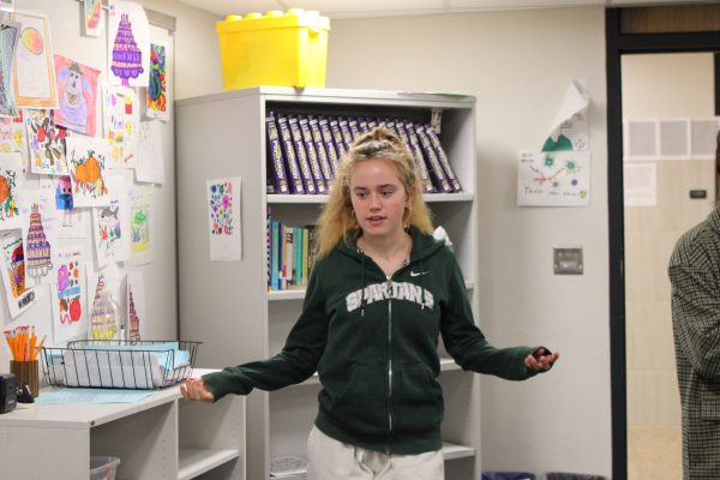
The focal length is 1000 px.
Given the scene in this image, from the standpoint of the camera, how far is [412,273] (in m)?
2.26

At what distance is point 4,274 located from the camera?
269 centimetres

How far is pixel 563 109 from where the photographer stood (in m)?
4.16

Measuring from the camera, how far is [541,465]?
13.9 ft

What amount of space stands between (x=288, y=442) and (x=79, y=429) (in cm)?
158

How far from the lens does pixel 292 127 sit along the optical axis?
3.62 m

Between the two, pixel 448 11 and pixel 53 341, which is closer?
pixel 53 341

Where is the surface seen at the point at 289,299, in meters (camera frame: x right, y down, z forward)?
(-0.26, 0.22, 3.67)

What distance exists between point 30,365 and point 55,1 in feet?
3.65

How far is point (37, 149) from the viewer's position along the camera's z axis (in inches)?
112

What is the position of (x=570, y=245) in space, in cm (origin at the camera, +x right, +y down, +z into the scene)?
(88, 2, 419)

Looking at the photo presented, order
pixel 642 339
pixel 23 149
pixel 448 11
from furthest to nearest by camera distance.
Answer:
pixel 642 339 → pixel 448 11 → pixel 23 149

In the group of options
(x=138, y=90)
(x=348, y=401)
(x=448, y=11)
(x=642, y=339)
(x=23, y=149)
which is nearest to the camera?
(x=348, y=401)

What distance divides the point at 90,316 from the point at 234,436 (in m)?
0.59

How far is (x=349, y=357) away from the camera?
220cm

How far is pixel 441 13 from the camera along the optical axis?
420 centimetres

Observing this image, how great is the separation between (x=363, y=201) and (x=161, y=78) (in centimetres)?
168

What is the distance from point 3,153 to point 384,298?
117cm

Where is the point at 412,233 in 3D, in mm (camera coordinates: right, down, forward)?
(123, -15, 2342)

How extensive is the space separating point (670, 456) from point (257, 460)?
3.01 metres

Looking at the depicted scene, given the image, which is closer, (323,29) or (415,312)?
(415,312)

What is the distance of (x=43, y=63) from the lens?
279cm

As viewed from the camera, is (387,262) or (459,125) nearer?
(387,262)
